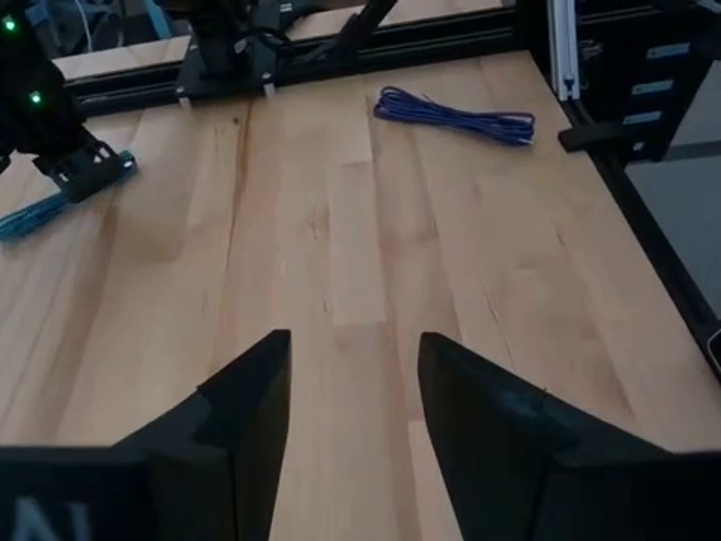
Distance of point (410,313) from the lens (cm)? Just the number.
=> 37.8
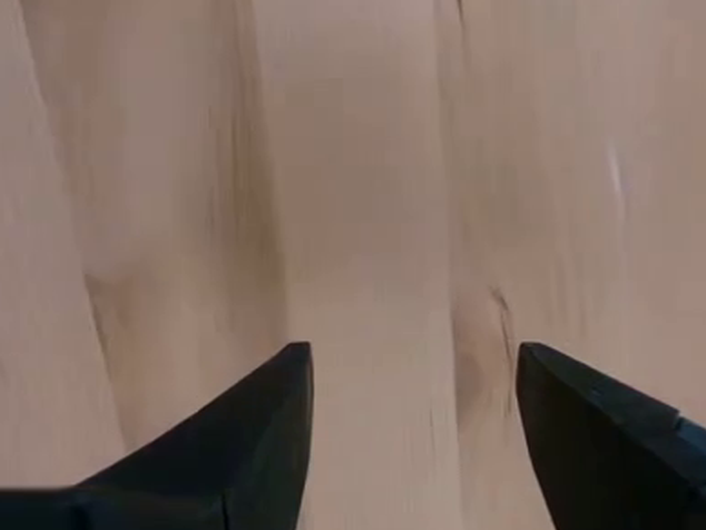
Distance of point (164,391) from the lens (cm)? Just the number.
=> 16.0
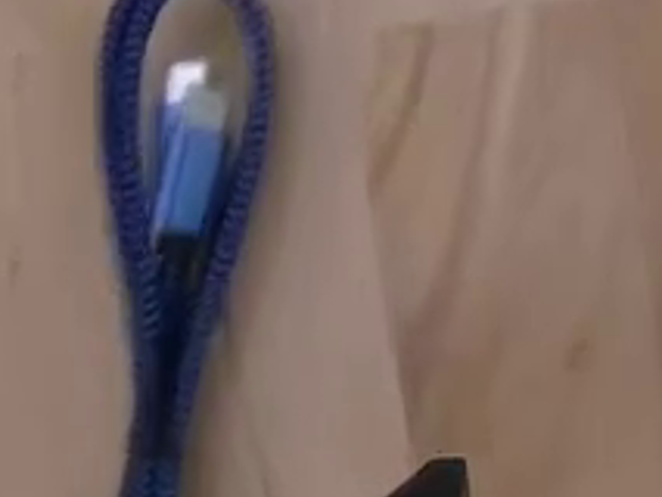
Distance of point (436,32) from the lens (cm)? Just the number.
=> 17.8
